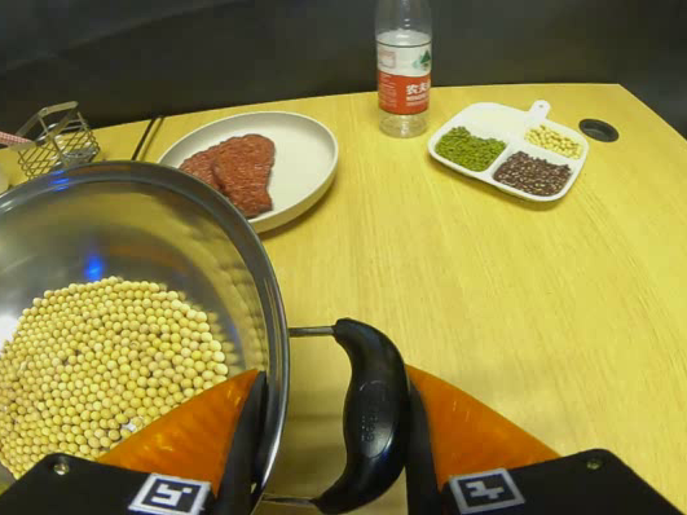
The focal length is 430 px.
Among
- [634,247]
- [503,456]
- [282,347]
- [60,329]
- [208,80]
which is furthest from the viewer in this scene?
[208,80]

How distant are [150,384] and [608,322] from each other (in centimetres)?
31.4

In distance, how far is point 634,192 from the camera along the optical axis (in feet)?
1.19

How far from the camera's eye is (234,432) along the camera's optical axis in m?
0.10

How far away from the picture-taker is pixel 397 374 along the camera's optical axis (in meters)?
0.12

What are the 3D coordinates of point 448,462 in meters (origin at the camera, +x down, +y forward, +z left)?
(0.056, 0.086, -0.025)

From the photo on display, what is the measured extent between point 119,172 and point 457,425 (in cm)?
21.3

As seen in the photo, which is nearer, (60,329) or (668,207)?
(60,329)

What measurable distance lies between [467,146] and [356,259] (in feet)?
0.66

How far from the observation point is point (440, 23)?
465mm

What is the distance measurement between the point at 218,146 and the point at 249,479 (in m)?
0.41

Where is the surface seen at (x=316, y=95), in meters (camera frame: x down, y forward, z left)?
(-0.264, 0.555, 0.038)

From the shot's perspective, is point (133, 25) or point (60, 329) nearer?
point (60, 329)

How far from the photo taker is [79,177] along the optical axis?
0.21m

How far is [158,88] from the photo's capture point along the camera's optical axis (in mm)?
519

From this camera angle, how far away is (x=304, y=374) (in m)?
0.28

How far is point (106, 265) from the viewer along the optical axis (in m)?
0.23

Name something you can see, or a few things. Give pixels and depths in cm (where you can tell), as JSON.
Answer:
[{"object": "wooden table", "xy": [589, 299], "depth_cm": 29.1}, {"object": "pot", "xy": [84, 246], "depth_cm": 22.6}, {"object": "divided bean tray", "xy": [511, 153], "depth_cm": 40.5}, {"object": "water bottle", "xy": [404, 52]}]
